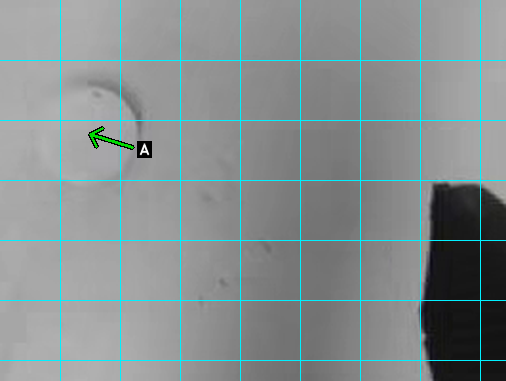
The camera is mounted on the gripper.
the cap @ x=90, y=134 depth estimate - 36.1 cm
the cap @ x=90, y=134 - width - 4.0 cm
